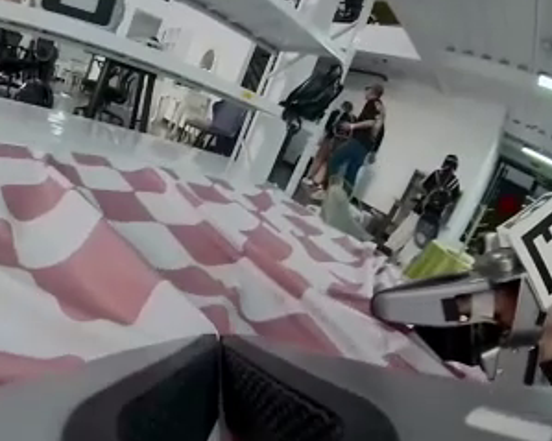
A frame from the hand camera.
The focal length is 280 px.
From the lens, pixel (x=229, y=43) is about three hundred ninety-seven centimetres away.
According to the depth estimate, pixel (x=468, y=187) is four hundred forty centimetres from the camera.
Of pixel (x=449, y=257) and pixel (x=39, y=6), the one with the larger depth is pixel (x=449, y=257).
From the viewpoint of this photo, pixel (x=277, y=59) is one hundred eighty-three centimetres away.
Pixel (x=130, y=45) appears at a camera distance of seventy-one centimetres.
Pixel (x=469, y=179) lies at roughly four hundred thirty-eight centimetres from the camera.
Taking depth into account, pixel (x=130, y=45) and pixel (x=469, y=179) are five hundred twenty-four centimetres apart.
